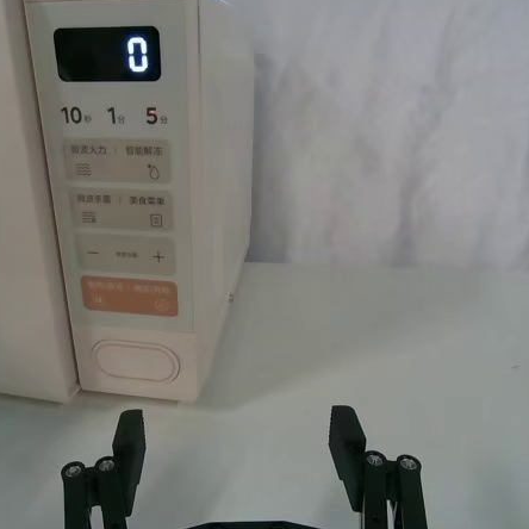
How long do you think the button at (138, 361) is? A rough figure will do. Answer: 2 in
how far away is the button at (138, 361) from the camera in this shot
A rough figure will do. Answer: 12 in
